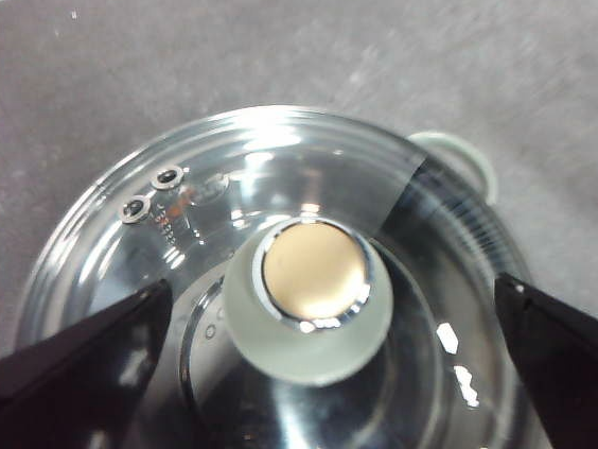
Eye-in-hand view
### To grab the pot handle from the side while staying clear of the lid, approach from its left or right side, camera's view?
right

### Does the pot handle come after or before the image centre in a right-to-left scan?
before

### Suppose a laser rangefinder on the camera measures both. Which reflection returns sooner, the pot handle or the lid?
the lid

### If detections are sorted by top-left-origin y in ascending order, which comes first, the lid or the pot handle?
the pot handle

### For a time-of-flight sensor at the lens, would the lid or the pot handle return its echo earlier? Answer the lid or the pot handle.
the lid

